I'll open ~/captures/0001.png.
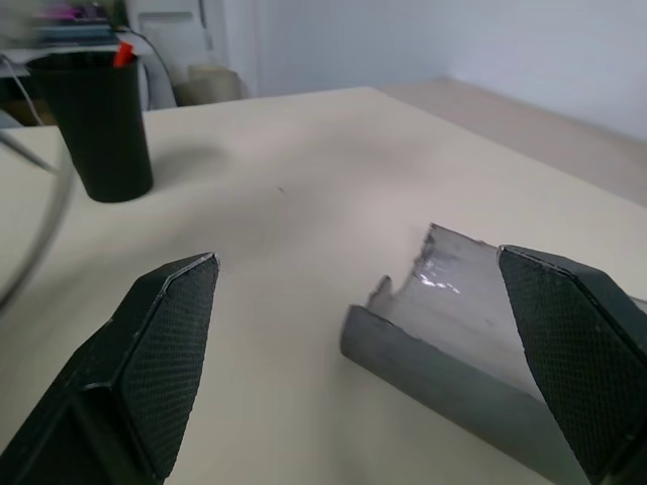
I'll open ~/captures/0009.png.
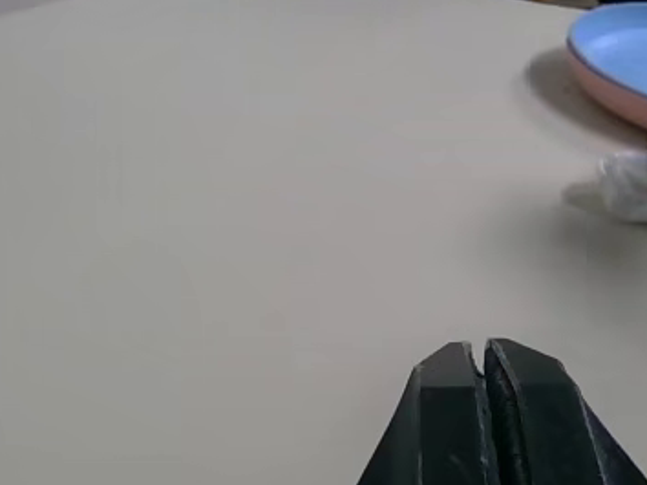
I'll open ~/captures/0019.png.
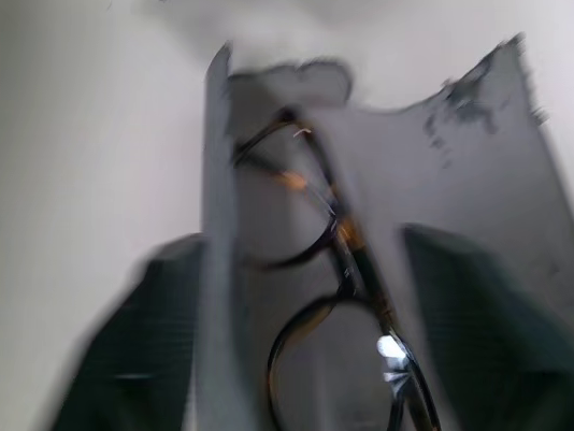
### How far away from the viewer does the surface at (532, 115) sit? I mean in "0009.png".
Depth: 0.423 m.

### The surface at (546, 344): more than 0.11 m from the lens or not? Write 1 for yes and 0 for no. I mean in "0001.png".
0

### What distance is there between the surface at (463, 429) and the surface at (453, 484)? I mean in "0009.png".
Close to 0.008 m.

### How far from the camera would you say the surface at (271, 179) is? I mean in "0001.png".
0.403 m, roughly.

